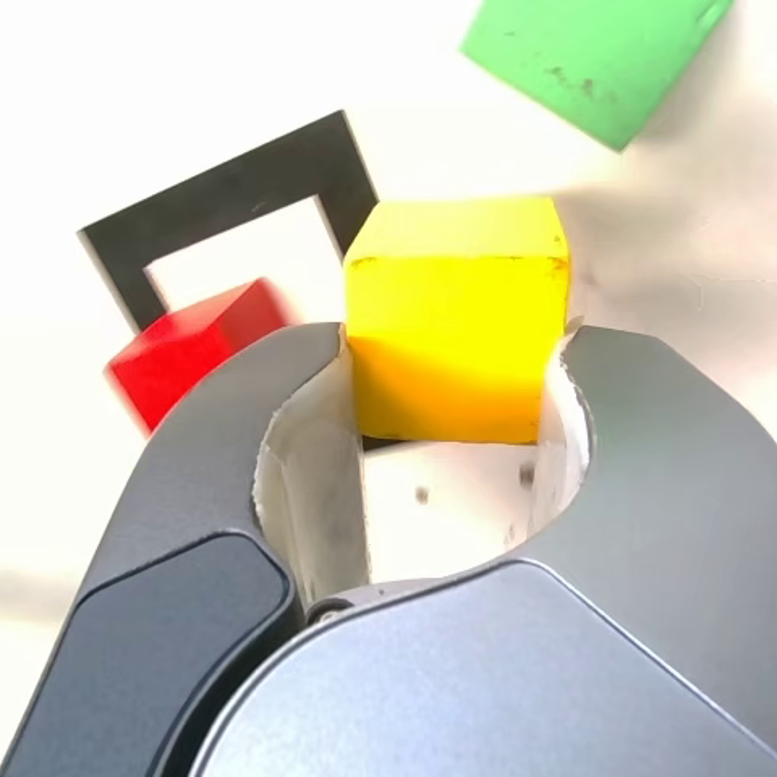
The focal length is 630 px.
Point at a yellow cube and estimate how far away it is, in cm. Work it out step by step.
Pixel: (454, 332)
Edges: (347, 320), (567, 320)
Apparent size = 567 − 347 = 220 px
True size ≈ 3.7 cm
Depth = focal length × true size / apparent size = 630 × 3.7 / 220 = 10.6 cm
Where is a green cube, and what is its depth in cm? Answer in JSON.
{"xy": [594, 57], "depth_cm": 11.9}
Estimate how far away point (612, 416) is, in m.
0.082
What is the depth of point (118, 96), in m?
0.181
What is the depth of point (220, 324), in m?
0.171
